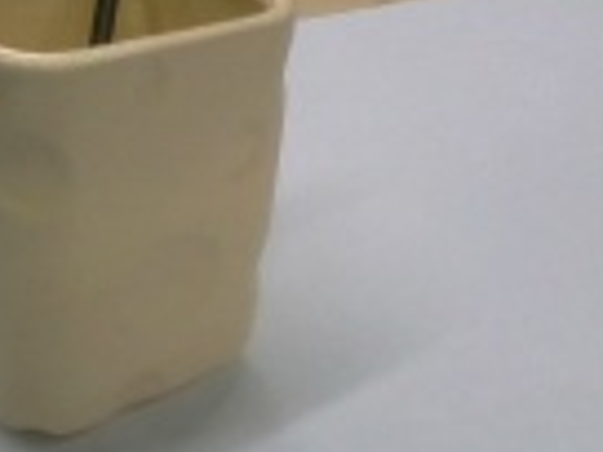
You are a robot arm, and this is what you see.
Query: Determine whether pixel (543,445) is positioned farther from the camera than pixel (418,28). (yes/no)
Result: No.
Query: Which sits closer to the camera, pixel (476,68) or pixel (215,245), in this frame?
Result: Pixel (215,245).
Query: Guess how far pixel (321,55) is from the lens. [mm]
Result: 464 mm.
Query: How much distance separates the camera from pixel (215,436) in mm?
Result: 255 mm.
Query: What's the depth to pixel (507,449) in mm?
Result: 266 mm.
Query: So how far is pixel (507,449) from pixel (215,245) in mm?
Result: 99 mm.
